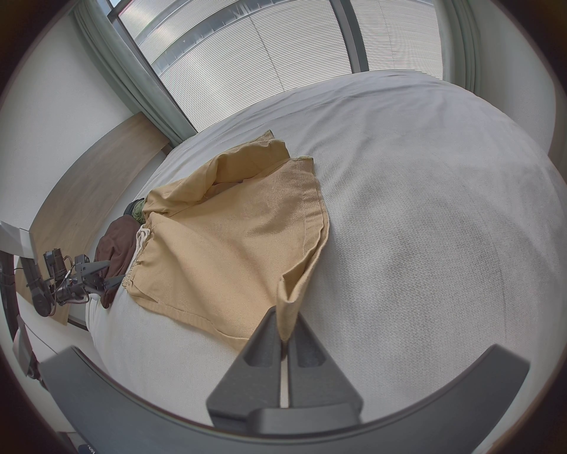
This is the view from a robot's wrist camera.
how far between the surface at [343, 244] and the surface at [237, 170]
Reply in plain English.
Answer:
approx 18.3 cm
Tell me how far into the scene the surface at [180, 169] sits, measured from the camera. Reply in plain English.
Answer:
Around 52.5 cm.
Guess how far the surface at [237, 170] is from the lens. Reply in plain English.
Answer:
Roughly 22.2 cm.
How much distance separates the camera from the surface at [287, 240]? Reply in plain English.
Answer:
The surface at [287, 240] sits about 14.9 cm away.
Estimate the camera's range to the surface at [318, 132]. Reply in plain English.
Answer:
Looks like 27.4 cm.
Can you measure the surface at [239, 296] to the surface at [180, 169]? Reply in plain English.
Answer:
Somewhere around 62.0 cm.
Estimate the camera's range to the surface at [239, 296]. Reply in plain English.
Answer:
The camera is 12.8 cm from the surface at [239, 296].
